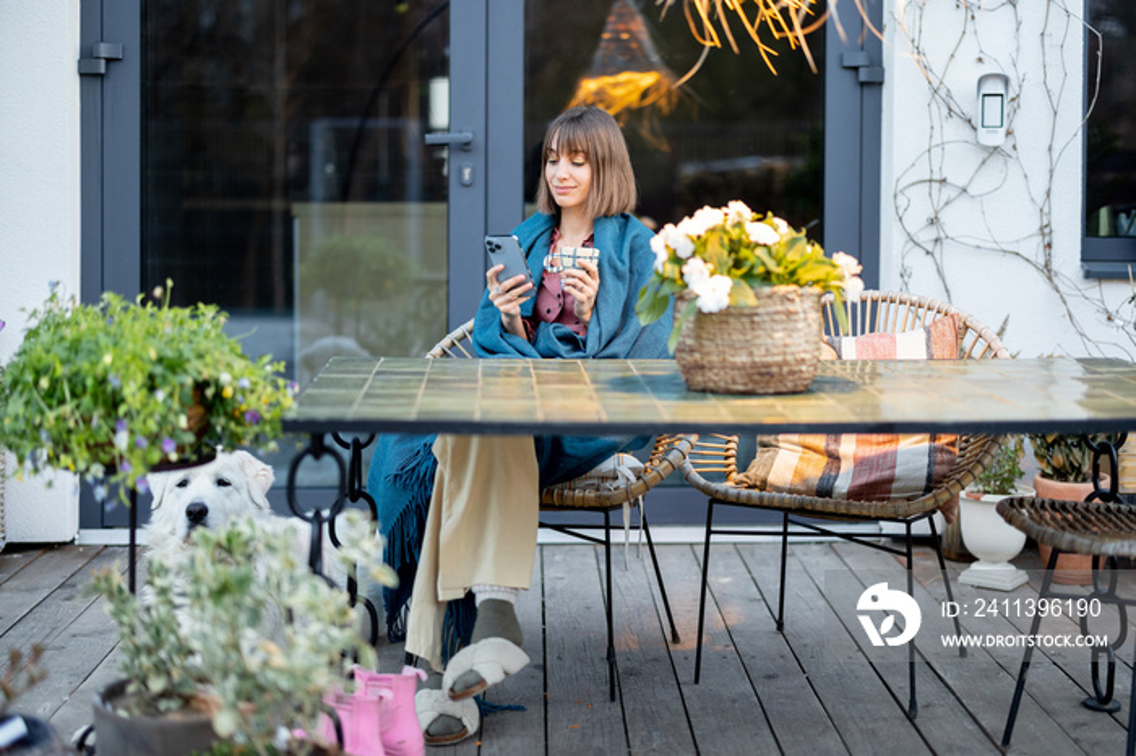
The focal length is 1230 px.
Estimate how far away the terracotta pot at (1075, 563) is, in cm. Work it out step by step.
Endpoints: (1070, 482), (1070, 585)
Physical size ≈ 27.9 cm
Size in pixels = 585 - 482 = 103 px
Depth = focal length · physical size / size in pixels = 1230 · 27.9 / 103 = 333.2 cm
